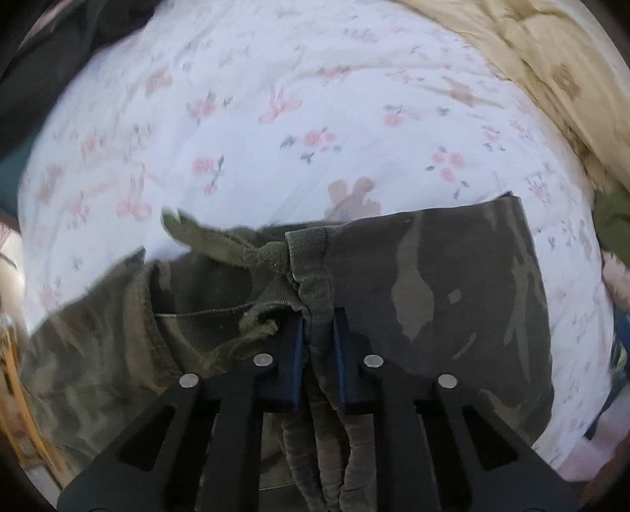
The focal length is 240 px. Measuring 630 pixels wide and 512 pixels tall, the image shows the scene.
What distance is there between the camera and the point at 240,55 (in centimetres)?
21.7

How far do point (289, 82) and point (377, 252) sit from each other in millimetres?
208

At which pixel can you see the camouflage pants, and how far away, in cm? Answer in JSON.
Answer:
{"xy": [453, 292], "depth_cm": 13.5}

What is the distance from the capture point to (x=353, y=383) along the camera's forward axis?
7.2 cm

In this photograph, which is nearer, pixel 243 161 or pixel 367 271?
pixel 367 271

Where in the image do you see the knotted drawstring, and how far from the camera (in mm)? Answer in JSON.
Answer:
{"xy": [252, 251], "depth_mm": 113}

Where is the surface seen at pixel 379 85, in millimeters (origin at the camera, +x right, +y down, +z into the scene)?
(69, -191, 214)

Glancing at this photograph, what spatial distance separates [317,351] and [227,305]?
48 mm

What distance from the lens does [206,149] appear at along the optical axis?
0.610 feet

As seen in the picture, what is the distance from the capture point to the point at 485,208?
0.493 ft

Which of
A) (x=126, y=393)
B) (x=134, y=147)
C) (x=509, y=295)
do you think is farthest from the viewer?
(x=134, y=147)

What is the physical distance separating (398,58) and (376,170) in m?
0.214

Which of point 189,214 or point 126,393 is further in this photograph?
point 189,214

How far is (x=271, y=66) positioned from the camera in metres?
0.214

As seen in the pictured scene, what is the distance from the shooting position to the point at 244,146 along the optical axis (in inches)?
7.42

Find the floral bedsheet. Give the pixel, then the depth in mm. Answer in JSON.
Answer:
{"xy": [275, 118], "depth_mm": 197}

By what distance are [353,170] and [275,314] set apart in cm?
13.3

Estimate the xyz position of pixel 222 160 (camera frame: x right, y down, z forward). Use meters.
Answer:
(-0.080, -0.082, 0.184)

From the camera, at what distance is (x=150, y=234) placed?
166 mm

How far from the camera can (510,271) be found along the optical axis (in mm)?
142
